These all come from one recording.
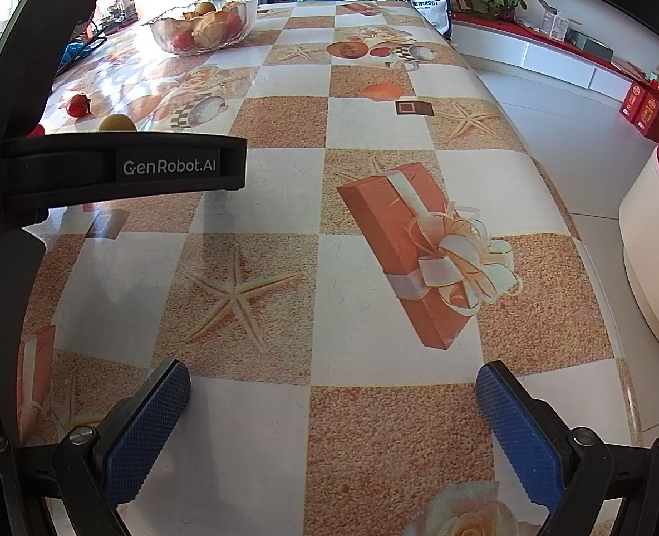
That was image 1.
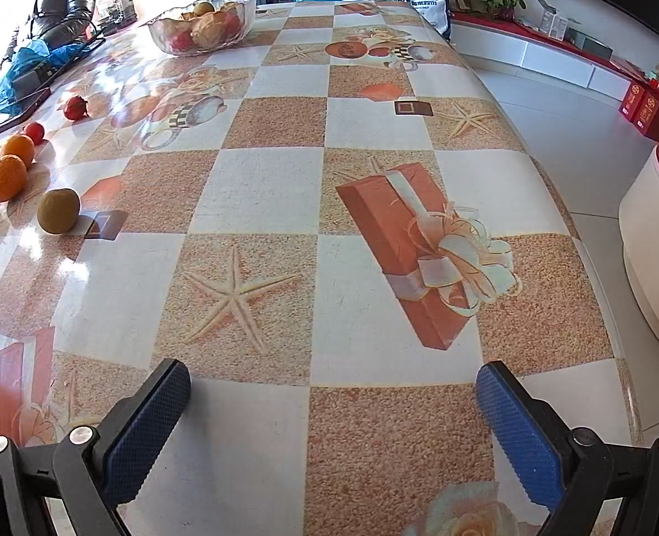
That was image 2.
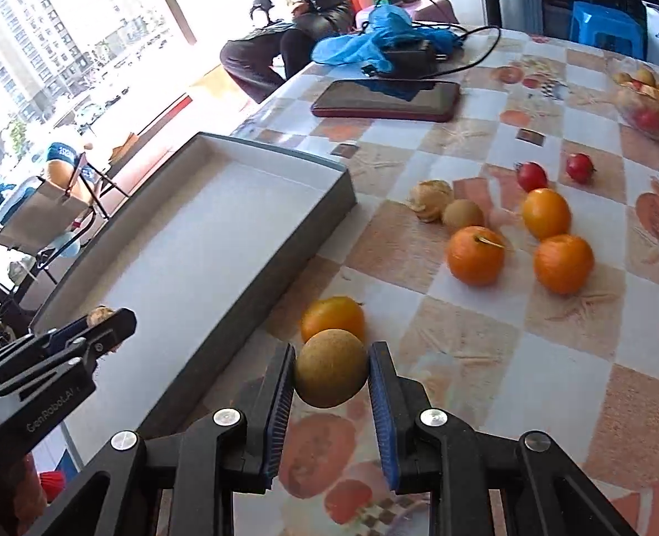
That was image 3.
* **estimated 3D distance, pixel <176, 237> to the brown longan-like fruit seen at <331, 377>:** 0.248 m.
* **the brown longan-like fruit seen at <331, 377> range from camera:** 0.104 m.
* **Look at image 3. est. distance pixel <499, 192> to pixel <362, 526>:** 0.235 m.
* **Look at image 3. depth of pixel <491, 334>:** 0.176 m.
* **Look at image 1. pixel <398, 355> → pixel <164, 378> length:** 0.078 m.
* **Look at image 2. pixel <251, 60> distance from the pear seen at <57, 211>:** 0.224 m.
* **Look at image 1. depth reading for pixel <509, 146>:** 0.182 m.
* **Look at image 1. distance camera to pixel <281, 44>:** 0.298 m.
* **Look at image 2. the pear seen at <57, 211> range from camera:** 0.138 m.
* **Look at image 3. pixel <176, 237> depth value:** 0.298 m.
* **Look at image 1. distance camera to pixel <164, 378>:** 0.092 m.
